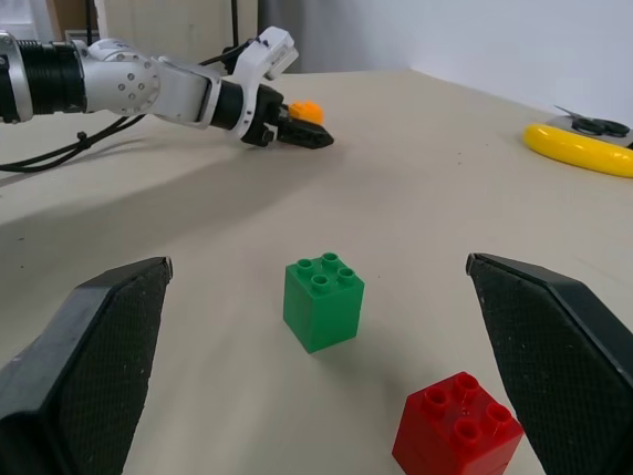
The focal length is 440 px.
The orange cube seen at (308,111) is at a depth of 50.3 centimeters.
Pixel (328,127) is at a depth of 57.7 centimeters.
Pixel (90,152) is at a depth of 43.8 centimeters.
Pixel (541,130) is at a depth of 56.2 centimeters.
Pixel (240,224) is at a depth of 34.4 centimeters.
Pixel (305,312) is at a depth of 22.5 centimeters.
